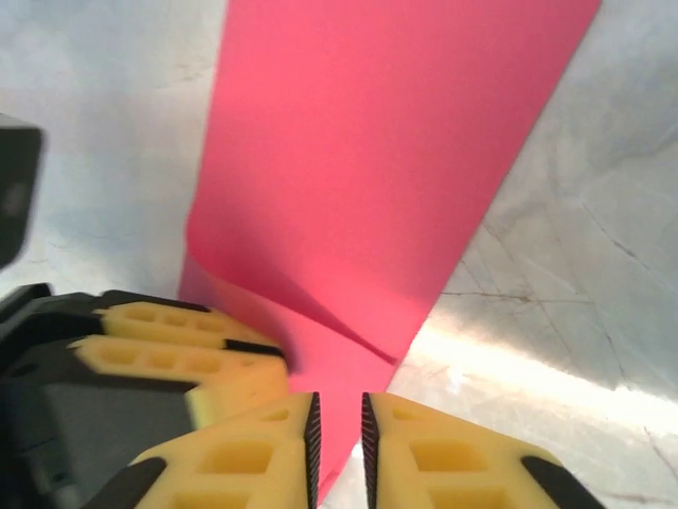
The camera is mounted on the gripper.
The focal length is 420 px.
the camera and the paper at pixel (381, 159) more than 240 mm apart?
No
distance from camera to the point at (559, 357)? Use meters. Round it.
I'd say 0.10 m.
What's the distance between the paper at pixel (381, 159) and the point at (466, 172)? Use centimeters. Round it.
roughly 2 cm
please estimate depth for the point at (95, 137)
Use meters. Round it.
The camera is 0.18 m from the point at (95, 137).
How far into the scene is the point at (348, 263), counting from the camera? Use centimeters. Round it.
Maybe 13 cm.
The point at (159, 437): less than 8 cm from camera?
No
